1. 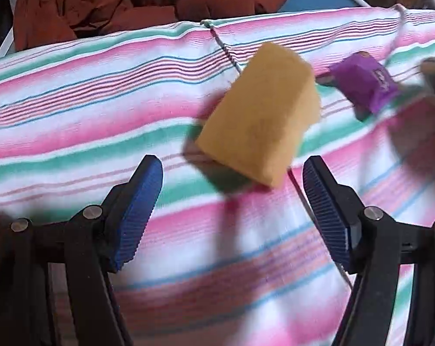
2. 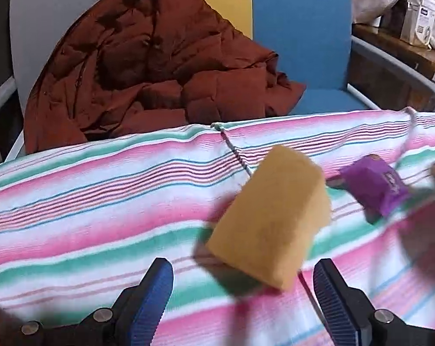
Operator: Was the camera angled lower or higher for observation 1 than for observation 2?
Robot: Lower
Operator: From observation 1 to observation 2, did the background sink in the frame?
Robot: Yes
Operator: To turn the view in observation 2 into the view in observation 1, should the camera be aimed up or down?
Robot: Down
